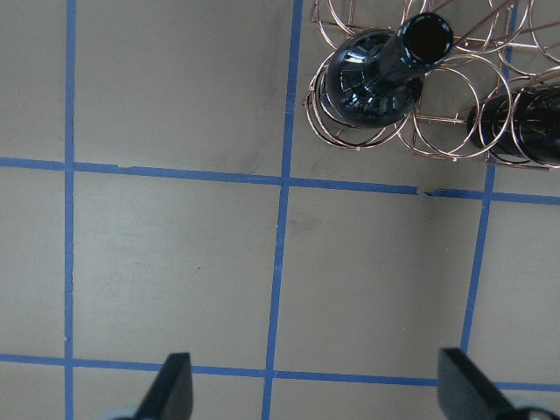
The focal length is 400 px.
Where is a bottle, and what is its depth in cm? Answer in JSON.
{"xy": [378, 69], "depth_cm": 25.1}
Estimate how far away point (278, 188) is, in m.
0.47
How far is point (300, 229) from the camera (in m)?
0.47
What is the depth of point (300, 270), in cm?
48.1
